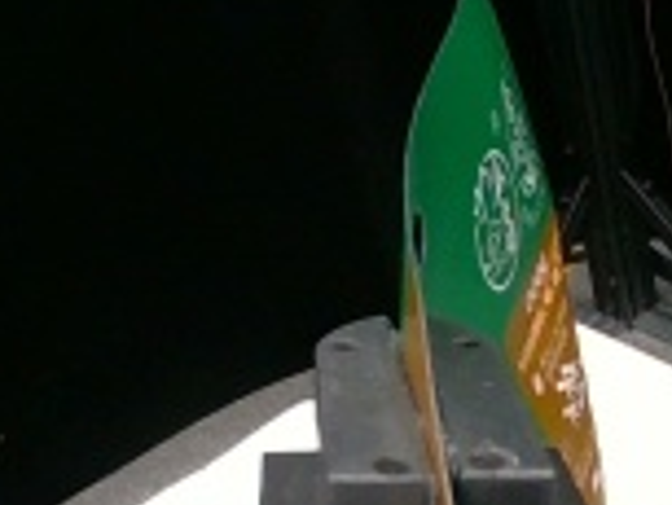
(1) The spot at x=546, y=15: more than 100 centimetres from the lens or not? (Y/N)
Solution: Y
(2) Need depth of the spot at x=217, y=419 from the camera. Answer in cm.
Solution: 152.9 centimetres
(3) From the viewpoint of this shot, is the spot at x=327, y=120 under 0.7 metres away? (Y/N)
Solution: N
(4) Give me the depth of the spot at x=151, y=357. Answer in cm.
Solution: 142.3 centimetres
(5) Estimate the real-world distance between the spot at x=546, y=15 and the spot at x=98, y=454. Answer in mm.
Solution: 941 millimetres
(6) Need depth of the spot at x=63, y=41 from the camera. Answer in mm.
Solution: 1193 millimetres
